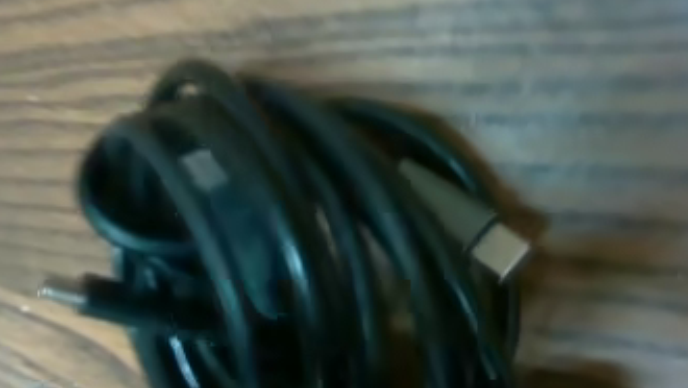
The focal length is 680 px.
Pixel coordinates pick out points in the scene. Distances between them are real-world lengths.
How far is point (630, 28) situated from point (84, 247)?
134mm

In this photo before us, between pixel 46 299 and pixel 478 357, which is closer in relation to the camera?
pixel 478 357

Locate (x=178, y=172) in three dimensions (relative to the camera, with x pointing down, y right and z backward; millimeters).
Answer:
(-3, -26, -104)

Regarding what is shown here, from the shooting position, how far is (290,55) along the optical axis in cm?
14.4

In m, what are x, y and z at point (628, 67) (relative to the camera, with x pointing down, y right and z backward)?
(-0.022, 0.048, -0.121)

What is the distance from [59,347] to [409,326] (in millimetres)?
111

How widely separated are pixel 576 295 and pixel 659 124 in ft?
0.109

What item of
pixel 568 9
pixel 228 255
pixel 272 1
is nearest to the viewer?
pixel 228 255

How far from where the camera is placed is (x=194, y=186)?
4.08 inches

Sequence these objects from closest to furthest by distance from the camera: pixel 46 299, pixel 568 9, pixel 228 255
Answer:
pixel 228 255 < pixel 568 9 < pixel 46 299

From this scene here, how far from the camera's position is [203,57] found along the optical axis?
0.497 feet

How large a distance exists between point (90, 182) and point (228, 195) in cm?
2.9

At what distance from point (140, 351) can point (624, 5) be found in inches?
4.19

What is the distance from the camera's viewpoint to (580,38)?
0.404ft

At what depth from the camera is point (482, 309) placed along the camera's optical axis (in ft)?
0.350

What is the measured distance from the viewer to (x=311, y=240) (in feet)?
0.335

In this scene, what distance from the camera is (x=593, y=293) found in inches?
5.01

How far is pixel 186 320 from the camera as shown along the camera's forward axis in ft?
0.374

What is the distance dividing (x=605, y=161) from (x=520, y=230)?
0.019m

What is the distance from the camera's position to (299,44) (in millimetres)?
143

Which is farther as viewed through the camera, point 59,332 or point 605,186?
point 59,332

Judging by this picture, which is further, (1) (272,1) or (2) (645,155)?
(1) (272,1)

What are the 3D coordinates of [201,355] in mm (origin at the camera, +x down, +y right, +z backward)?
(29, -26, -119)
